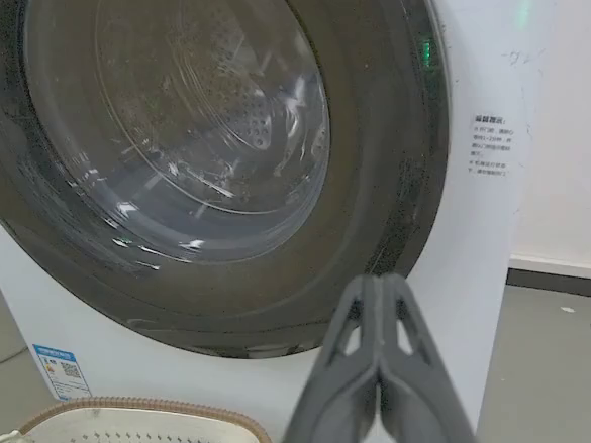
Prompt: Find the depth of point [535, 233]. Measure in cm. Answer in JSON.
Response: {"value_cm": 89.4}

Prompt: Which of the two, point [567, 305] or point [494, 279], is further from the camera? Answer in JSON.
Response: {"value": "point [567, 305]"}

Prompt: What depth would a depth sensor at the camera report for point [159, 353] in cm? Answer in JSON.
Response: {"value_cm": 62.7}

